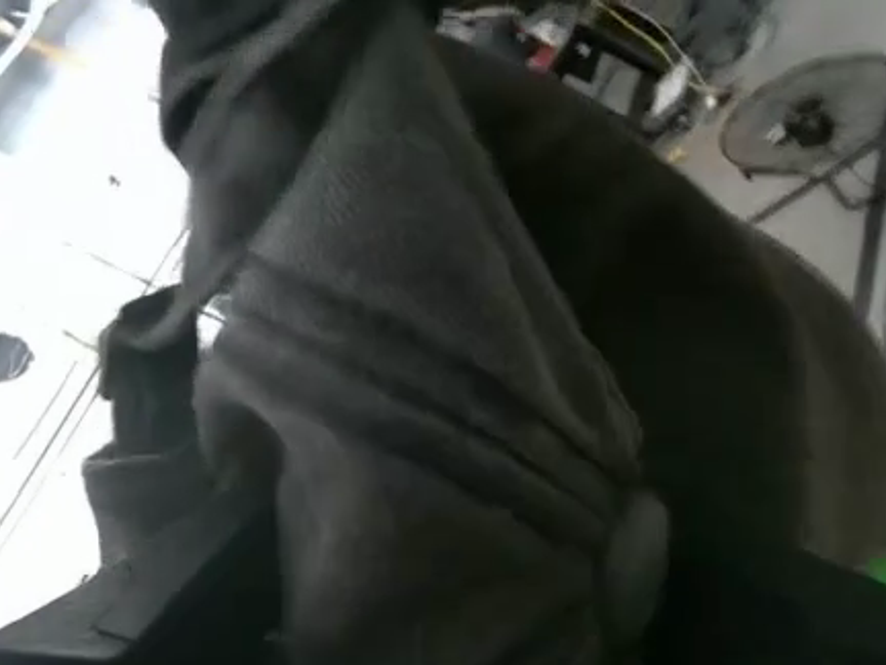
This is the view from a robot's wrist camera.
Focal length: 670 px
The distance from the gripper fingertips to the hat near <421, 411> is what? Report lengths in m. Answer in a sentence.
=> The hat near <421, 411> sits 0.034 meters from the gripper's fingertips.
